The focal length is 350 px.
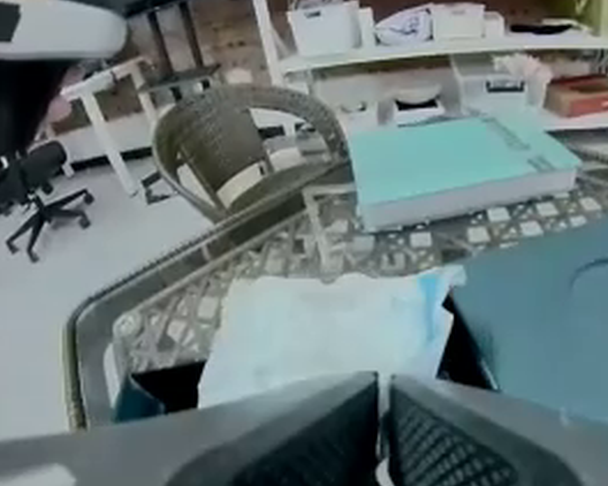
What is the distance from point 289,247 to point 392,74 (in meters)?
1.978

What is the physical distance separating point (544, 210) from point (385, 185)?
18.1cm

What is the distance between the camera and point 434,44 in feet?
4.317

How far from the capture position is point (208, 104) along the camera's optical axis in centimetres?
98.9

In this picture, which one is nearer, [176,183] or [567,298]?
[567,298]

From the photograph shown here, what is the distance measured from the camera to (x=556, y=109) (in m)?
1.408

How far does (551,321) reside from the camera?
0.503ft

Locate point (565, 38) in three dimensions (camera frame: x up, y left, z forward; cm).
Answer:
(93.6, -115.4, 112.2)

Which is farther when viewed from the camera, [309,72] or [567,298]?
[309,72]

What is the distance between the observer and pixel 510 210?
1.087ft

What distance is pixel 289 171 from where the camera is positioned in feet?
3.764

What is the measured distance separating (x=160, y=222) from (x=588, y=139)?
2450 mm

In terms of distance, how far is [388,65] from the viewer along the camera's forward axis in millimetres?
1936

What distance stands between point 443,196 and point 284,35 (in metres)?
1.998

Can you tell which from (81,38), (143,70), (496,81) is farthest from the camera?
(143,70)

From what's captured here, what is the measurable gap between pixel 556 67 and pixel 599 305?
229.4 cm

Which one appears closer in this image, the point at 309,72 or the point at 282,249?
the point at 282,249

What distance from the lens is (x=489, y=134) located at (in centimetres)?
38.2

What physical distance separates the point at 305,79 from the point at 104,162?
196.3 cm

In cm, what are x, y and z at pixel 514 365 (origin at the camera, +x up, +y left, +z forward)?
(-6.2, -9.8, 14.4)

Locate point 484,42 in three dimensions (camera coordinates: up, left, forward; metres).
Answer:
(0.891, -0.769, 1.239)

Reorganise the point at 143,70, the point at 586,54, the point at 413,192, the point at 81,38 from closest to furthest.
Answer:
the point at 81,38, the point at 413,192, the point at 586,54, the point at 143,70

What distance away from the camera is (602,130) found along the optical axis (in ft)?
4.917
